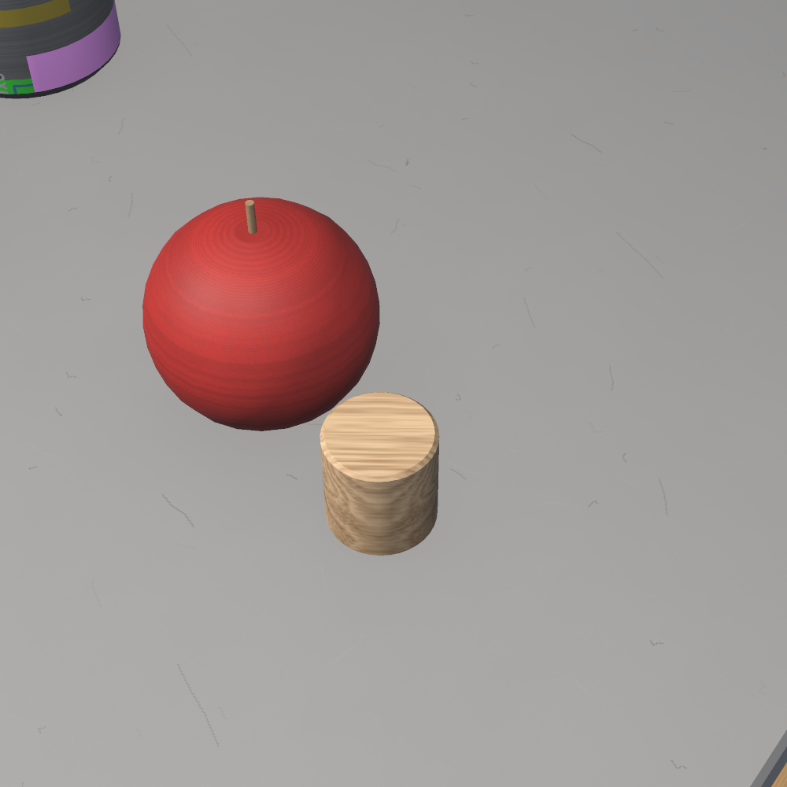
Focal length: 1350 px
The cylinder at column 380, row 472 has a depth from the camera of 14.1 in.
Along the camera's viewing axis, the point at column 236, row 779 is 13.3 in out.
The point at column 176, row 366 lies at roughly 15.0 in from the camera.
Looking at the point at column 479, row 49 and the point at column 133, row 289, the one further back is the point at column 479, row 49.
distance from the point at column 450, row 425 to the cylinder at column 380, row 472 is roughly 2.5 in
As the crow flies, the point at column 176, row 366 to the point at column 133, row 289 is 3.4 in.
